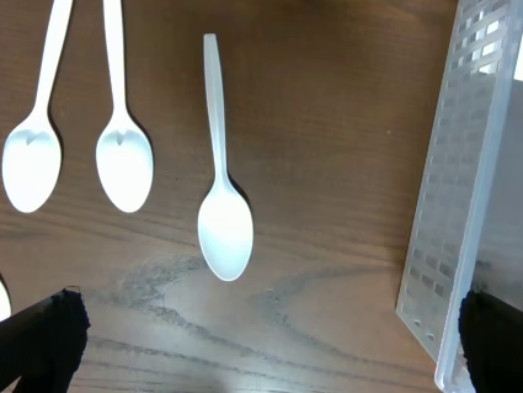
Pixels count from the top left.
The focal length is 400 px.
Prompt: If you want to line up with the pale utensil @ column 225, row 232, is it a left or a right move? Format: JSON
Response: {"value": "left"}

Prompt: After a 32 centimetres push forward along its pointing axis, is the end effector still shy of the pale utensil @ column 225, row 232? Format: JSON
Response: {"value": false}

